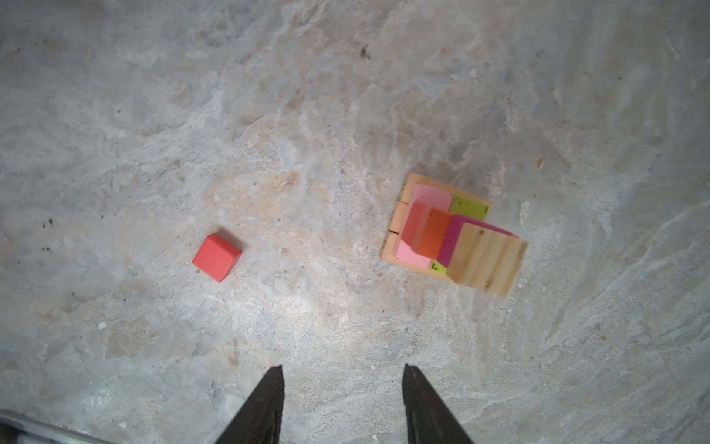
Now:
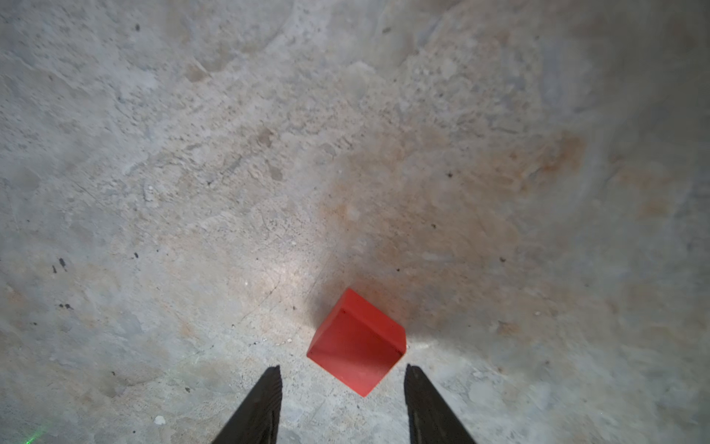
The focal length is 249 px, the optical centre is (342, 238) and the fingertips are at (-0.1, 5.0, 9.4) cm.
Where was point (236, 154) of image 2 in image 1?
[163, 168]
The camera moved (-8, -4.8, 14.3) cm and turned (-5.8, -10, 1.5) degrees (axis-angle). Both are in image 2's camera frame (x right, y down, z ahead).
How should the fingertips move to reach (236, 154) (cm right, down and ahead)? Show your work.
Same point in image 1: (163, 168)
Lens distortion: small
With the camera's turn undone = (163, 168) rotated by (5.8, 10, -1.5) degrees = (216, 152)
Disparity in x = 216 - 236 = -20 px
Pixels from centre = 216 - 342 = -126 px
Depth = (focal length * move right - pixels from centre * move ahead) / disparity = (249 * (-8) - (-126) * 14.3) / (-20) = (-1992 - (-1801.8)) / (-20) = -190.2 / (-20) = 9.5 cm
Right of the camera ≈ -4.0 cm
Down from the camera ≈ -3.0 cm
From the fingertips = (right, down, depth) - fingertips = (-4.0, -3.0, 9.5) - (-0.1, 5.0, 9.4) = (-3.9, -8.0, 0.1) cm
Between the fingers? no
